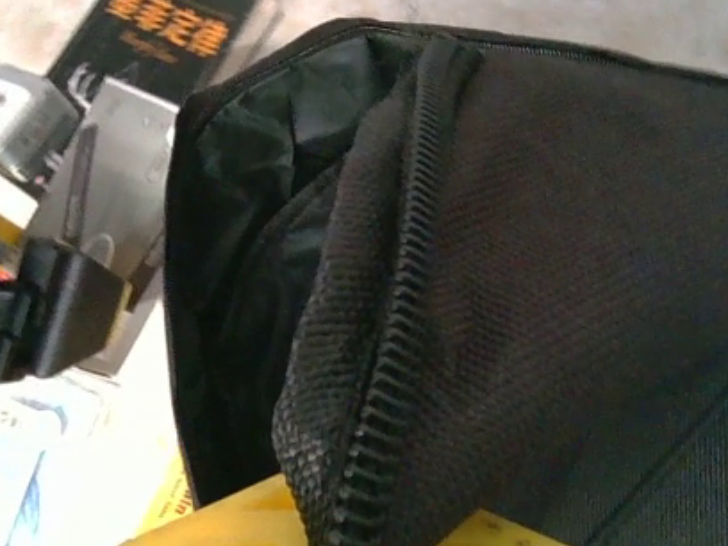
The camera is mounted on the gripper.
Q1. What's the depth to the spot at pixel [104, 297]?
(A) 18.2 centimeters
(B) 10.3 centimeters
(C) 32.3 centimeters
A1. (C)

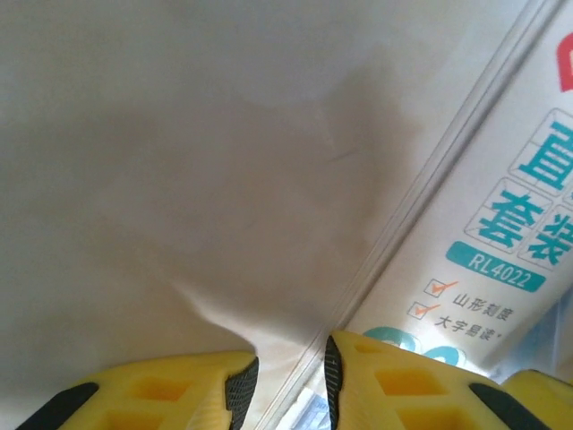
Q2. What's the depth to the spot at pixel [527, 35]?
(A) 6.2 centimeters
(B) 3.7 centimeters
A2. (A)

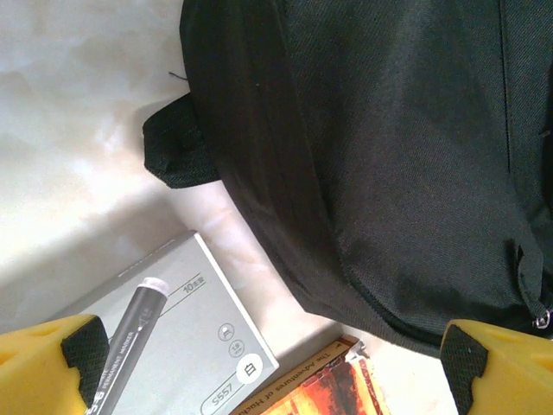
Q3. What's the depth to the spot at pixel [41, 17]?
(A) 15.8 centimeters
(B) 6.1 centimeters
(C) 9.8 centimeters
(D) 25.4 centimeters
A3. (A)

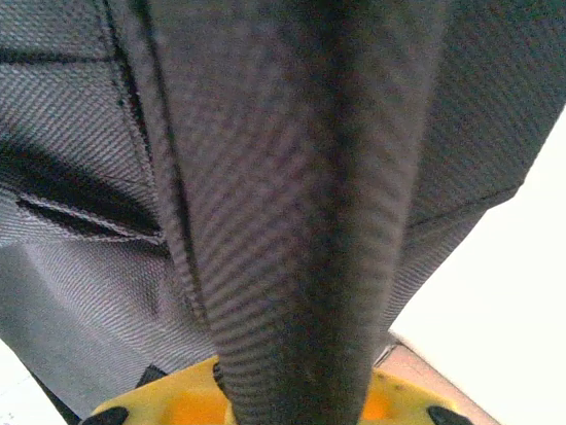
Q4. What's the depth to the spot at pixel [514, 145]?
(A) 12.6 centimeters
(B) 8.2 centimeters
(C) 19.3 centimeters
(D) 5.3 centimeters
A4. (B)

